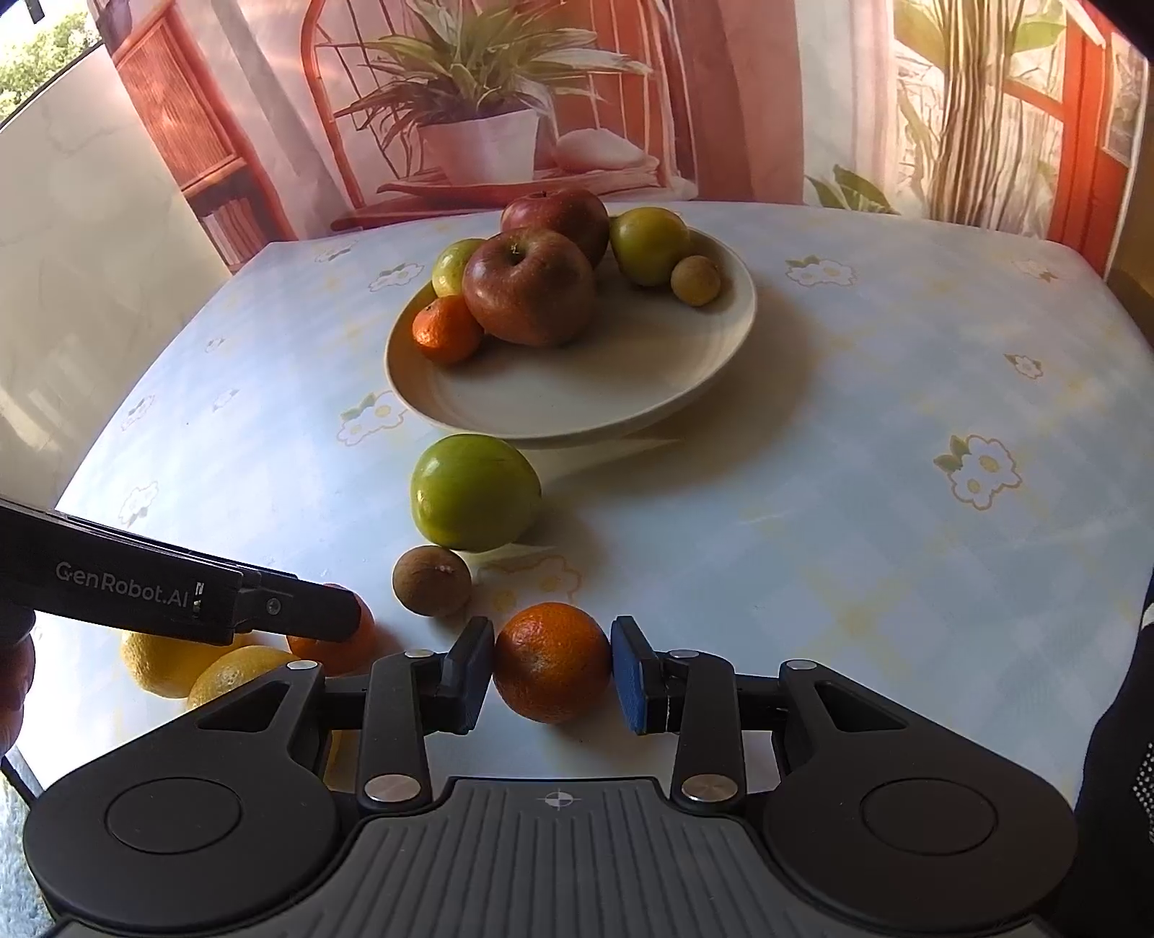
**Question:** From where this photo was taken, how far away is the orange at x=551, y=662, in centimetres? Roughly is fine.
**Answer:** Approx. 13 centimetres

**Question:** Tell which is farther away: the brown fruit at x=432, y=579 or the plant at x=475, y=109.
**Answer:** The plant

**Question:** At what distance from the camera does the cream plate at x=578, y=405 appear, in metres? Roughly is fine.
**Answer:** Approx. 0.25 metres

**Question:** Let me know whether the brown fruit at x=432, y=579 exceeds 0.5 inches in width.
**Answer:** Yes

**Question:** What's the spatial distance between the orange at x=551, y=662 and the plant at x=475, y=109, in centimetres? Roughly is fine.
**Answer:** Approx. 55 centimetres

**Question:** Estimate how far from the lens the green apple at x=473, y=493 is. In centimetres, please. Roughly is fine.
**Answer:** Approx. 19 centimetres

